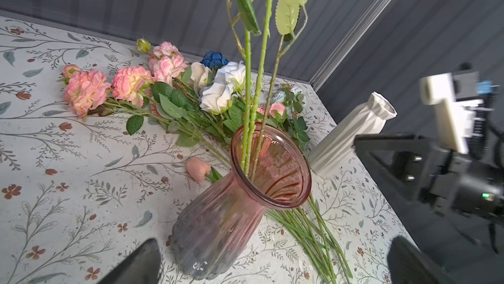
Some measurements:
If fog creeps into the image from the top edge, which of the vase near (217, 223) or the pink rose near (86, 89) is swallowed first? Answer: the pink rose
If you rotated this photo by 180 degrees, would the pink rose near (86, 89) be the lower of the two, compared with the vase? Answer: yes
Nudging the pink rose near (86, 89) so it sits nearer the image's vertical centre line means moving it which way, left or right? Answer: right
For someone standing behind the camera and facing the same way, is the vase to their left or right of the pink rose near (86, 89)? Answer: right
